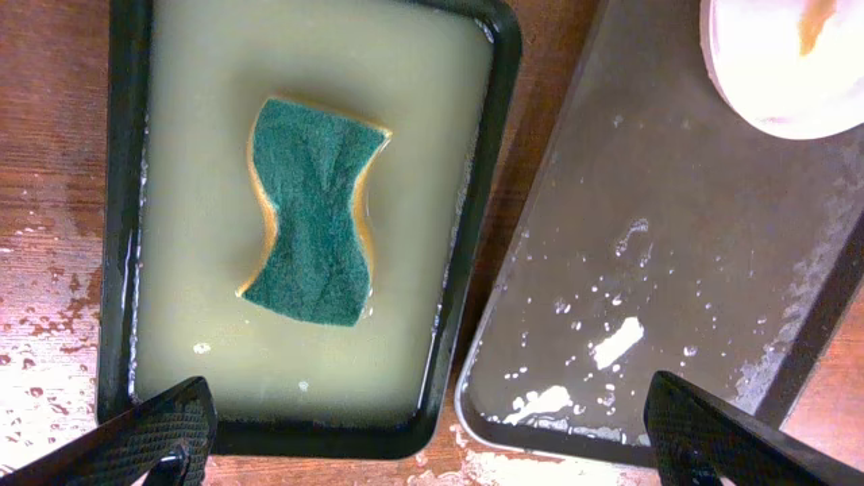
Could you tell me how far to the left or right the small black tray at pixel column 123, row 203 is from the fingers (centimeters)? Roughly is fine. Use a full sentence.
The left-right offset of the small black tray at pixel column 123, row 203 with respect to the end effector is 16 cm to the left.

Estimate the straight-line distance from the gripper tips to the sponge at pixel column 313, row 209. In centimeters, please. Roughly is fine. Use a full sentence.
Measured at the fingertips, my distance to the sponge at pixel column 313, row 209 is 16 cm.

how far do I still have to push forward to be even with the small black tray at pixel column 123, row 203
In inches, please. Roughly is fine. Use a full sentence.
The fingertips would draw even with the small black tray at pixel column 123, row 203 after a forward move of 5 in.

